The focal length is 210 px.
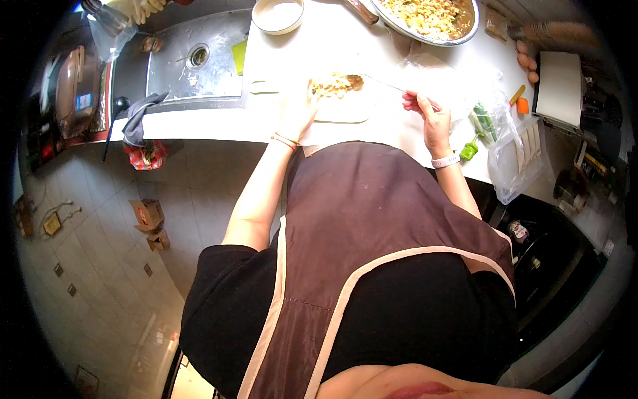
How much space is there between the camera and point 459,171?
0.33 meters

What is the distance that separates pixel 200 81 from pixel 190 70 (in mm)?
74

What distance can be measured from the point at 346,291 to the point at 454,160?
0.31 m

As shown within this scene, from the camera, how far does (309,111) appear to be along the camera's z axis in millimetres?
361

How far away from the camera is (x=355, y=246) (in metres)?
0.20

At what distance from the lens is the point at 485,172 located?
0.49 meters

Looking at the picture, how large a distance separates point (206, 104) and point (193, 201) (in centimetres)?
120.6

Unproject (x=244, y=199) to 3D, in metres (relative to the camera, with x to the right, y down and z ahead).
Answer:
(-0.148, 0.002, 0.354)

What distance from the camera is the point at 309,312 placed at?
15.6 cm

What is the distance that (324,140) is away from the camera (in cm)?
43.7

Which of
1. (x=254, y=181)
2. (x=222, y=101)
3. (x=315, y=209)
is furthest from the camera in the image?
(x=222, y=101)

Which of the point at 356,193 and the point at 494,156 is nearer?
the point at 356,193

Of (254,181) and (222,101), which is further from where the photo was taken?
(222,101)

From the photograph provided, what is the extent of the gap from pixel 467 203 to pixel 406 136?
231 millimetres

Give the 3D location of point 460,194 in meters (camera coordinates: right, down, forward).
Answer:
(0.248, -0.007, 0.321)

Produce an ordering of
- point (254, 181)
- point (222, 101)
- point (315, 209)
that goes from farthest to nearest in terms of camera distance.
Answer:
point (222, 101)
point (254, 181)
point (315, 209)

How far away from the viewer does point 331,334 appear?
0.14m

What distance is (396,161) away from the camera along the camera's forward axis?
1.096 feet

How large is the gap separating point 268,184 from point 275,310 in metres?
0.24

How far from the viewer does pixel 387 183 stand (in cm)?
28.5

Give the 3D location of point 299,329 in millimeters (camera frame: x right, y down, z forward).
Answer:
(-22, 109, 145)

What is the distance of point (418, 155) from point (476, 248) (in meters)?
0.32

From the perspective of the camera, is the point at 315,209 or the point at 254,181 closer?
the point at 315,209
